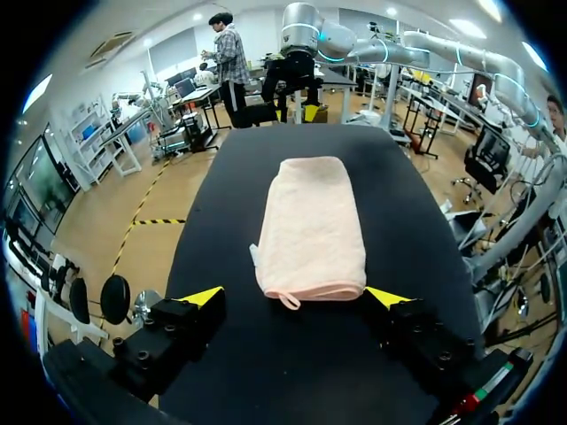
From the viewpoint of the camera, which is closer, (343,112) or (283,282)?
(283,282)

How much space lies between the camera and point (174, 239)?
1.230 m

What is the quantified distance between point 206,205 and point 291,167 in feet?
0.756

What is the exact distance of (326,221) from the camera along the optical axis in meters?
0.341

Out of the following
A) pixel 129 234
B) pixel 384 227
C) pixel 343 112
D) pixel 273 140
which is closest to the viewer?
pixel 384 227

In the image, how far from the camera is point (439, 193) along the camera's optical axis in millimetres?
1400

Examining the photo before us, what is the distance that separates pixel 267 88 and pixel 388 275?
1.925m

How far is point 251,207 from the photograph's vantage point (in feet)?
1.401

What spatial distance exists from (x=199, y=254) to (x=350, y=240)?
0.975ft

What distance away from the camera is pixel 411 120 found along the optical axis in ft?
7.445

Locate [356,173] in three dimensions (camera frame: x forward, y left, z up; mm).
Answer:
(488, -183, 125)

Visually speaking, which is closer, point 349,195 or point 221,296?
point 221,296

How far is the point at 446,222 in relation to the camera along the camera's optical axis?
374 mm

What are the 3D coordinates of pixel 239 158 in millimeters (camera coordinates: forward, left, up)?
(559, 161, 191)

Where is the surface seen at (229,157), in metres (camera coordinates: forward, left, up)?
(0.569, 0.199, 0.203)

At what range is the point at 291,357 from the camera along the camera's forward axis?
0.239 m

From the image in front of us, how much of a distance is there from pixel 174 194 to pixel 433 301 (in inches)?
76.01

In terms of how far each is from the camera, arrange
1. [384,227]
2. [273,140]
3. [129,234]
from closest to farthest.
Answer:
[384,227] → [273,140] → [129,234]

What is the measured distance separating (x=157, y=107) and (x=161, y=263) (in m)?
2.018

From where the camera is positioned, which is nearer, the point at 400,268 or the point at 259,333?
the point at 259,333

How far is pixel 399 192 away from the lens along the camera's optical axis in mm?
441

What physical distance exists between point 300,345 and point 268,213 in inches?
10.15

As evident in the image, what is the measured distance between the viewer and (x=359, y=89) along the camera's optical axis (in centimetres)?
322.7
